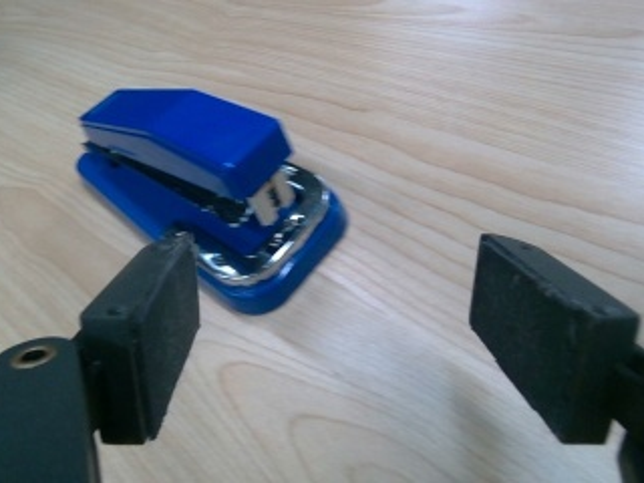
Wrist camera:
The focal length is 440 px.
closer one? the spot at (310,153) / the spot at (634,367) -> It's the spot at (634,367).
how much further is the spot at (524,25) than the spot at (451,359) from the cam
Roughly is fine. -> Close to 9 centimeters.
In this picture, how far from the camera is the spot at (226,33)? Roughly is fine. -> That's 28 centimeters.
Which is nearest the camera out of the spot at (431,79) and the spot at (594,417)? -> It looks like the spot at (594,417) is nearer.
